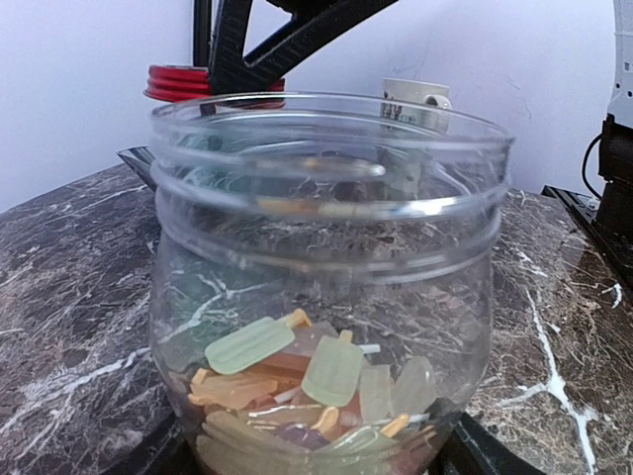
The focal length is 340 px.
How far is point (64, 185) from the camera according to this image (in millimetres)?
414

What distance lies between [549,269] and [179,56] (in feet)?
2.399

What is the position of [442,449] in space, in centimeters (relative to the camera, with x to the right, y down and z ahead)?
(3.7, 5.8, 7.7)

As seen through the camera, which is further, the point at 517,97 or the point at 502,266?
the point at 517,97

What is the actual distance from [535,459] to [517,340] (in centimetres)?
8.5

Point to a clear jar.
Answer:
(326, 218)

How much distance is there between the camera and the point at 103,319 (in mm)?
183

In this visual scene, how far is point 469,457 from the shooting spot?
6.3cm

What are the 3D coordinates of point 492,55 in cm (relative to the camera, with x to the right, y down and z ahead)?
(31.2, -31.0, 45.9)

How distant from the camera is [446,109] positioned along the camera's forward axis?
368 millimetres

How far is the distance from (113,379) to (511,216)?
426 millimetres

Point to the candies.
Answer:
[316, 386]

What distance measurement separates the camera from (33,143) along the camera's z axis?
1.224 ft

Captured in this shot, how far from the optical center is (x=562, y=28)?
38.2 cm

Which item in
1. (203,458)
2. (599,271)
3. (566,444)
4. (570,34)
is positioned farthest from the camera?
(570,34)

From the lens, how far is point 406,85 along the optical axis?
378mm

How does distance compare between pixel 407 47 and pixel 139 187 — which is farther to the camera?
pixel 407 47

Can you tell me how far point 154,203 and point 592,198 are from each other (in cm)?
70.0

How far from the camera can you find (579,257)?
275mm
